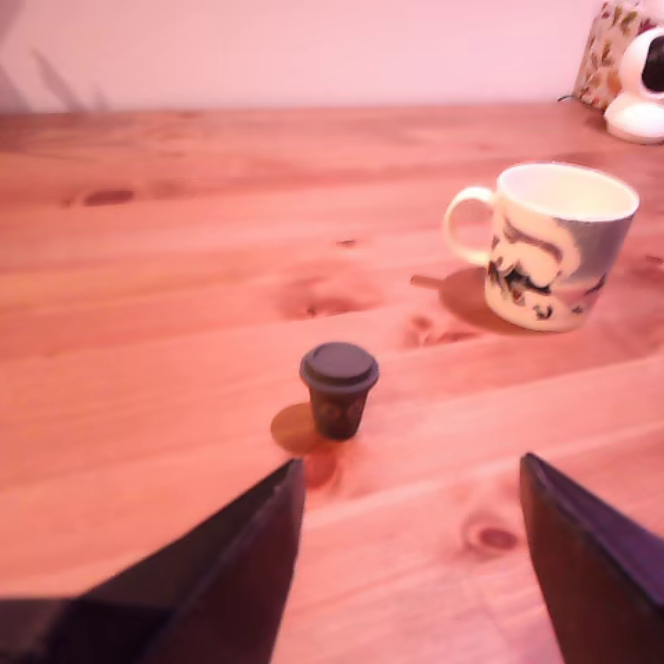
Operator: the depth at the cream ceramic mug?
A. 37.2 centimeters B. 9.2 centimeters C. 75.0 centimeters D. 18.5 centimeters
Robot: A
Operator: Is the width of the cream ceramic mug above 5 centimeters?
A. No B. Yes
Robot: B
